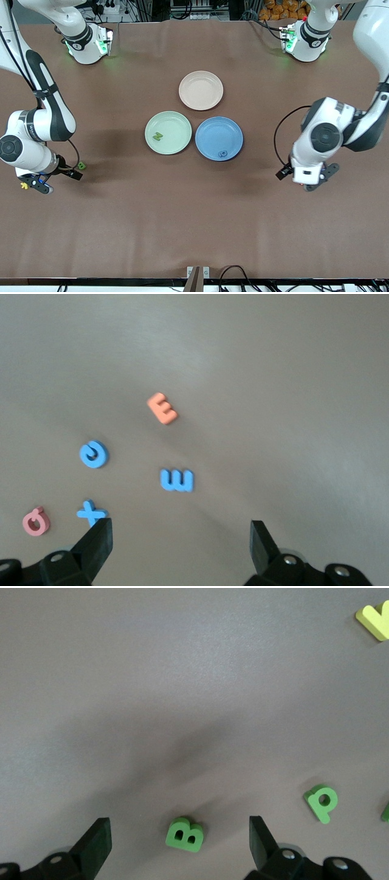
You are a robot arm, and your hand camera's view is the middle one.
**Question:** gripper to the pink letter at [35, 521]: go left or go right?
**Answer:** left

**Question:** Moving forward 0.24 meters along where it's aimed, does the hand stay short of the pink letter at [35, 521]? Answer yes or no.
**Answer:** no

